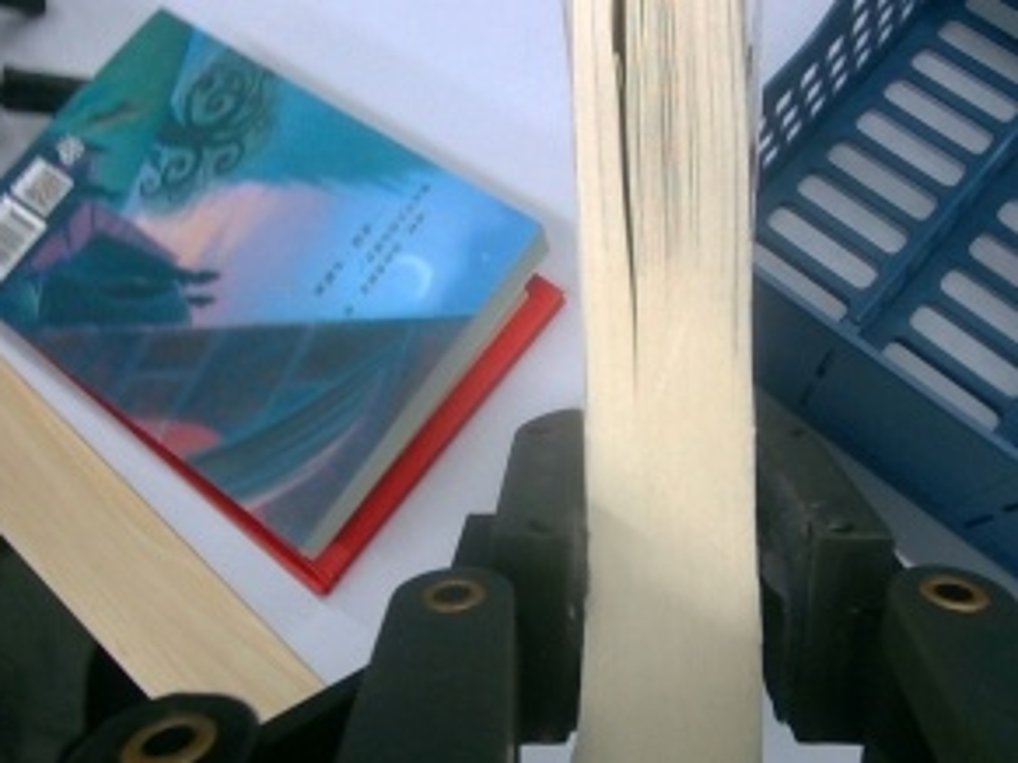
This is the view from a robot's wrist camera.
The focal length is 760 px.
**Question:** Measure the width of the book at column 264, row 278 from the image. I need it in mm. Format: JSON
**Answer:** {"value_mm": 169}

**Question:** What is the length of the book at column 264, row 278 at its widest or tallest, whichever is longer, in mm? Format: JSON
**Answer:** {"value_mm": 247}

